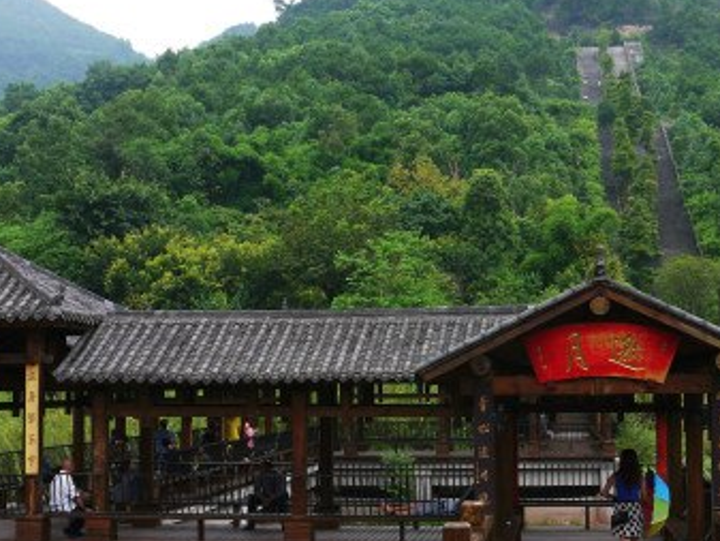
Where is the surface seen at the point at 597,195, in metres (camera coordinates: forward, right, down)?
(68.98, 13.65, -4.30)

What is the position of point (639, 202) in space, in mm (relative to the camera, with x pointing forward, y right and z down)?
(64542, 15086, -3686)

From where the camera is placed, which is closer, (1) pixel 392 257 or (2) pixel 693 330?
(2) pixel 693 330

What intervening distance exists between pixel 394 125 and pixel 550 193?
31.9 ft

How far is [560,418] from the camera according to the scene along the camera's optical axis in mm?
32350

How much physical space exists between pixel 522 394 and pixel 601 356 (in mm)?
1262

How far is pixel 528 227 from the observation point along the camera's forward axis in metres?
52.1

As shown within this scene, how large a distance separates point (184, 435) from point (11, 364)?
6178mm

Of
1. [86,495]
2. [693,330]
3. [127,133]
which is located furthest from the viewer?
[127,133]

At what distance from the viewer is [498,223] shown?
161 feet

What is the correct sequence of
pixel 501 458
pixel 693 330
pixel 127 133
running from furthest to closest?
pixel 127 133
pixel 501 458
pixel 693 330

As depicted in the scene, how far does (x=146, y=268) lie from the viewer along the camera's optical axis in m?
44.9

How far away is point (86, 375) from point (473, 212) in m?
34.9

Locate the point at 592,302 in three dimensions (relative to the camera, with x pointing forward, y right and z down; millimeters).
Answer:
(12381, 2409, 331)

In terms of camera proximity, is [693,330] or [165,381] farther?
[165,381]

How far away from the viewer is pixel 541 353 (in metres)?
12.8

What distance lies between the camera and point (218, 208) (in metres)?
55.9

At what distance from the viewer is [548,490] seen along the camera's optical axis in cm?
1748

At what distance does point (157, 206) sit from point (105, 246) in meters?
4.46

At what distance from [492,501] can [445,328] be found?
12.5ft

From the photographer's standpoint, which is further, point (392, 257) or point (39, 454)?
point (392, 257)

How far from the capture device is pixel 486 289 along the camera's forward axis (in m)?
46.8

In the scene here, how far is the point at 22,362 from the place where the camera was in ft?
52.1
